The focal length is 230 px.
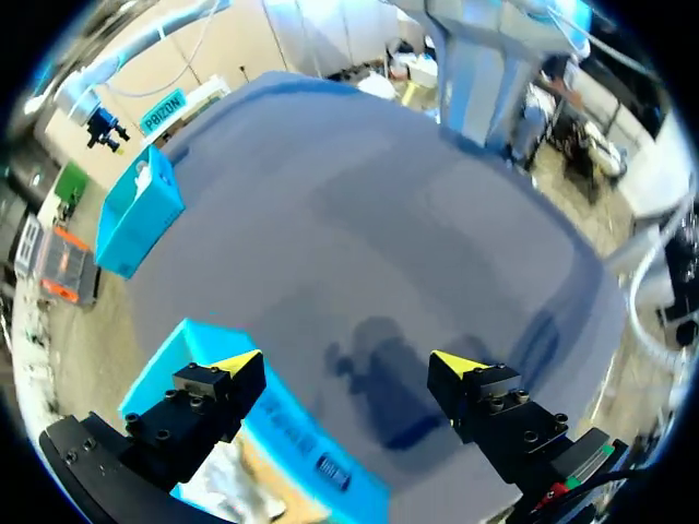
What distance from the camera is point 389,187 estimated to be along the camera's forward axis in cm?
41.2

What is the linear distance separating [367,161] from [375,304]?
29.5 cm

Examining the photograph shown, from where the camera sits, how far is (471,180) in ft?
1.286

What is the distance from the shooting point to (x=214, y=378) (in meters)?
0.068

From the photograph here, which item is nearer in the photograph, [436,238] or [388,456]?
[388,456]

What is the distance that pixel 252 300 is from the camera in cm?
37.5

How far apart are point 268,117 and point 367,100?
1.028 feet

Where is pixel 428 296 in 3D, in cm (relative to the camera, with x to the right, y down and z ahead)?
(12.2, 4.4, 33.2)

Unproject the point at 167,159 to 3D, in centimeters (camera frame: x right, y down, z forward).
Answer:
(-73.8, -44.1, 65.5)

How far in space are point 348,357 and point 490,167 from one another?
472 millimetres

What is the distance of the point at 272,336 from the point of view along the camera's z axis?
13.69 inches

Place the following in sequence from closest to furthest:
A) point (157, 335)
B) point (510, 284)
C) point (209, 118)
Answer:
point (510, 284) → point (157, 335) → point (209, 118)

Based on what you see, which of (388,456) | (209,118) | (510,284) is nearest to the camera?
(388,456)

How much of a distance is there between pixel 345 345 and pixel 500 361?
0.245 metres

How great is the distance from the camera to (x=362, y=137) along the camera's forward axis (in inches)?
18.78

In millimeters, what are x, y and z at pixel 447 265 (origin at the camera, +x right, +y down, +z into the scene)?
(158, -2, 343)

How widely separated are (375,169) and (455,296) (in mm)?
286

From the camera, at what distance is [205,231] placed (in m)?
0.452

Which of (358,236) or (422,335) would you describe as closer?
(422,335)

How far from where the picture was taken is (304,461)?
19.1cm

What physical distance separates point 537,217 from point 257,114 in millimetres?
856

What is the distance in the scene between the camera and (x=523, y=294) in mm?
303

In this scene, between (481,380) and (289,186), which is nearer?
(481,380)
